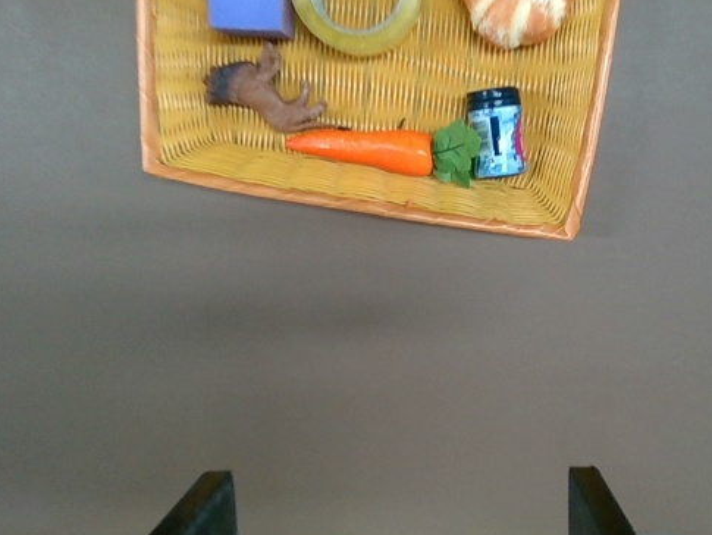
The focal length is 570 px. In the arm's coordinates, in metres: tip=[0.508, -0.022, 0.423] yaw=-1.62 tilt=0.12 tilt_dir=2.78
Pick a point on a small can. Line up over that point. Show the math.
Small can: at (493, 109)
Where the gripper would land: (441, 231)
Gap right in the image ~ 0.049 m
Gap up in the image ~ 0.117 m
Image right, in the arm's axes = (cos(yaw), sin(yaw)) = (cos(-1.62), sin(-1.62)) = (-0.049, -0.999)
Image up, in the arm's axes = (-sin(yaw), cos(yaw)) = (0.999, -0.049)
Move = gap right * image right + gap up * image up = 0.049 * (-0.049, -0.999) + 0.117 * (0.999, -0.049) = (0.114, -0.055) m
New position = tip + move = (0.508, -0.022) + (0.114, -0.055) = (0.622, -0.077) m
Distance to move = sqrt(0.114**2 + (-0.055)**2) = 0.127 m
Lined up before the move (within 0.02 m)? 0.127 >= 0.02, so no
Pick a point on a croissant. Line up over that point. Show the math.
Croissant: at (517, 9)
Where the gripper would land: (441, 231)
Gap right in the image ~ 0.068 m
Gap up in the image ~ 0.199 m
Image right, in the arm's axes = (cos(yaw), sin(yaw)) = (cos(-1.62), sin(-1.62)) = (-0.049, -0.999)
Image up, in the arm's axes = (-sin(yaw), cos(yaw)) = (0.999, -0.049)
Move = gap right * image right + gap up * image up = 0.068 * (-0.049, -0.999) + 0.199 * (0.999, -0.049) = (0.195, -0.078) m
New position = tip + move = (0.508, -0.022) + (0.195, -0.078) = (0.703, -0.100) m
Distance to move = sqrt(0.195**2 + (-0.078)**2) = 0.210 m
Lined up before the move (within 0.02 m)? 0.210 >= 0.02, so no
